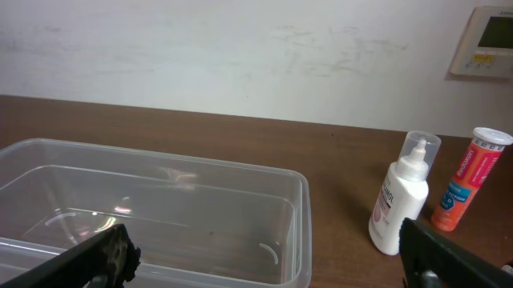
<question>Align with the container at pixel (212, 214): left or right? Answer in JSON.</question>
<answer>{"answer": "left"}</answer>
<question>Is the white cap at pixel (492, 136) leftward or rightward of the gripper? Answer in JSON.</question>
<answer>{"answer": "right"}</answer>
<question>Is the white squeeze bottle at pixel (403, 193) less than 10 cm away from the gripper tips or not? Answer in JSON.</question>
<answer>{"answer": false}</answer>
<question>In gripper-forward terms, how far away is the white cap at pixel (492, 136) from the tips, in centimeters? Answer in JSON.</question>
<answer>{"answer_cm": 18.5}</answer>
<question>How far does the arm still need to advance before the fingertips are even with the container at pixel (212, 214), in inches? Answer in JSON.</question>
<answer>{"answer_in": 6.7}</answer>
